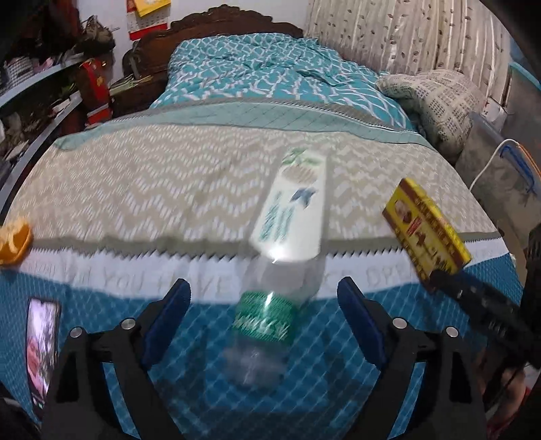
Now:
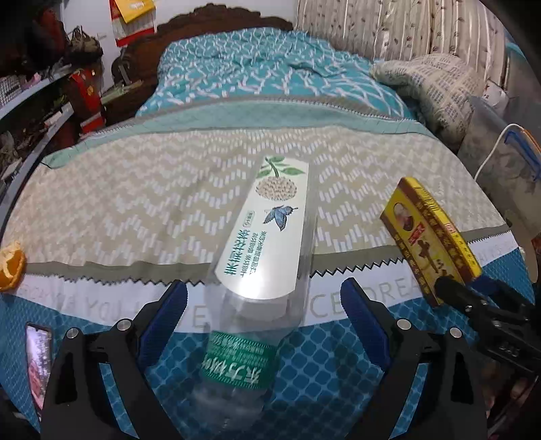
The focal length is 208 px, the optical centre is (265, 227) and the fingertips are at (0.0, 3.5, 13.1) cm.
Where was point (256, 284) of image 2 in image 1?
[287, 248]
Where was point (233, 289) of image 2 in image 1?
[266, 253]
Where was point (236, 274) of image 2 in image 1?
[269, 241]
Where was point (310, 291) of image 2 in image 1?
[325, 267]
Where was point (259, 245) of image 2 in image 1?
[288, 218]
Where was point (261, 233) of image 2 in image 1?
[289, 209]
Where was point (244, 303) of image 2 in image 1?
[274, 266]
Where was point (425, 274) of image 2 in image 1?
[422, 261]
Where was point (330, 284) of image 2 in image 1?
[340, 265]
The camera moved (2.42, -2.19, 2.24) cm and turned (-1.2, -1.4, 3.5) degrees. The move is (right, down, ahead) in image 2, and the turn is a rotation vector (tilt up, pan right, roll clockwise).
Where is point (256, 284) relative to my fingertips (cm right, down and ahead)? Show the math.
Match in image 1: (287, 248)
Lens distortion: small
Without the rotation = (287, 248) rotated by (1.2, 1.4, -3.5) degrees = (293, 242)
Disparity in y = 242 - 284 = -42 px
Pixels from centre = 242 - 227 = 15 px
Depth = (focal length * move down - pixels from centre * move ahead) / disparity = (208 * (-2.19) - 15 * 2.24) / (-42) = (-455.52 - 33.6) / (-42) = -489.12 / (-42) = 11.6 cm
Right of the camera = (x - centre x) * depth / focal length = (256 - 265) * 11.6 / 208 = -0.5 cm
Down from the camera = (y - centre y) * depth / focal length = (284 - 227) * 11.6 / 208 = 3.2 cm
Offset = (right, down, depth) - fingertips = (-0.5, 3.2, 11.6) - (0.0, 3.5, 13.1) = (-0.5, -0.3, -1.5) cm
Is that point where the fingertips would close? yes
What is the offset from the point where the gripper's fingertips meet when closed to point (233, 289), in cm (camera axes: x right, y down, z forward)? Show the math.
Match in image 1: (266, 253)
Lens distortion: small
Without the rotation = (266, 253) rotated by (1.2, 1.4, -3.5) degrees = (273, 248)
Disparity in y = 248 - 289 = -41 px
Pixels from centre = 248 - 227 = 21 px
Depth = (focal length * move down - pixels from centre * move ahead) / disparity = (208 * (-2.19) - 21 * 2.24) / (-41) = (-455.52 - 47.04) / (-41) = -502.56 / (-41) = 12.3 cm
Right of the camera ≈ -2.0 cm
Down from the camera ≈ 3.8 cm
Offset = (right, down, depth) - fingertips = (-2.0, 3.8, 12.3) - (0.0, 3.5, 13.1) = (-2.0, 0.3, -0.8) cm
Is that point where the fingertips would close? yes
